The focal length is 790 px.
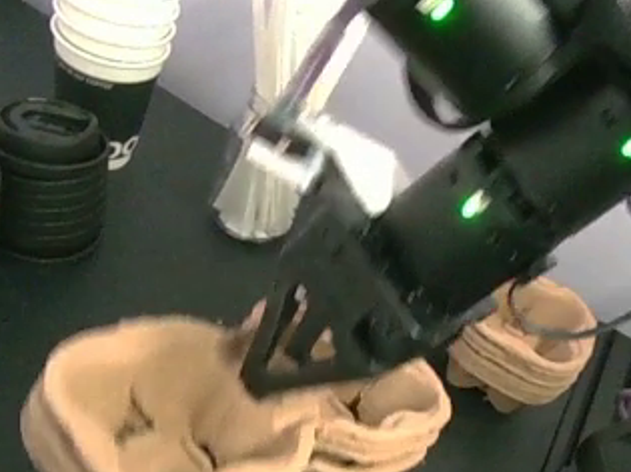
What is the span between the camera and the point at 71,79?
621mm

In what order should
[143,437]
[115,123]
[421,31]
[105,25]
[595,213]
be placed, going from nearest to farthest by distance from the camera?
1. [421,31]
2. [595,213]
3. [143,437]
4. [105,25]
5. [115,123]

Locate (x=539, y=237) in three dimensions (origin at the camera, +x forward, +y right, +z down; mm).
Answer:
(294, 85, 1)

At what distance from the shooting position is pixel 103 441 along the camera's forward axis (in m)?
0.31

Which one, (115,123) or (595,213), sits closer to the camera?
(595,213)

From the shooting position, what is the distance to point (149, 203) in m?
0.67

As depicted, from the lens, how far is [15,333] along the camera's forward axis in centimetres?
52.4

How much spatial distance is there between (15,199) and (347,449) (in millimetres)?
306

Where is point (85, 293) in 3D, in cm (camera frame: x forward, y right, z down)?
(56.9, -16.4, 4.2)

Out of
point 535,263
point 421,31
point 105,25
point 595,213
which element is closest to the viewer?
point 421,31

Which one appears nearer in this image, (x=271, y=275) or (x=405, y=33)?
(x=405, y=33)

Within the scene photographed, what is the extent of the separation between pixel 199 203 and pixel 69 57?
0.507 feet

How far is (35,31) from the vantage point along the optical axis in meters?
0.81

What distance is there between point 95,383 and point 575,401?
450 mm

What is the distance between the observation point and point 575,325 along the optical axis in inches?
23.09

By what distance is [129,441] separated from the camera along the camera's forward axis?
1.166 feet

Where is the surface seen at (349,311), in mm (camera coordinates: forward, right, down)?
(307, 14, 30)

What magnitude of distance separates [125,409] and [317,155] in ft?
0.47

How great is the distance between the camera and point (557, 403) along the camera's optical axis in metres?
0.64

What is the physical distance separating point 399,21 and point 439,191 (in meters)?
0.07

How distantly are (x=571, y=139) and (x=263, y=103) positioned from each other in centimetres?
35.4

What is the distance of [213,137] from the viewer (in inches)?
30.34

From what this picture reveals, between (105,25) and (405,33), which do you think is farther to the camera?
(105,25)
